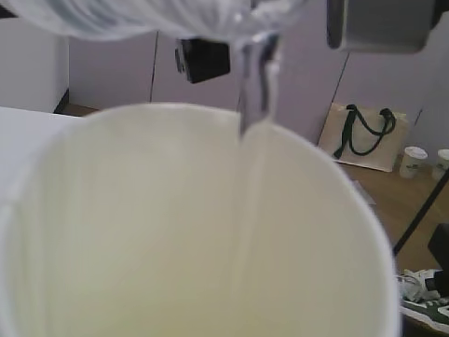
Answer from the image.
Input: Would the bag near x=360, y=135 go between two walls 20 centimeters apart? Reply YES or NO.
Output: NO
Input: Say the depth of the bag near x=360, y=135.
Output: Approximately 2.152 meters
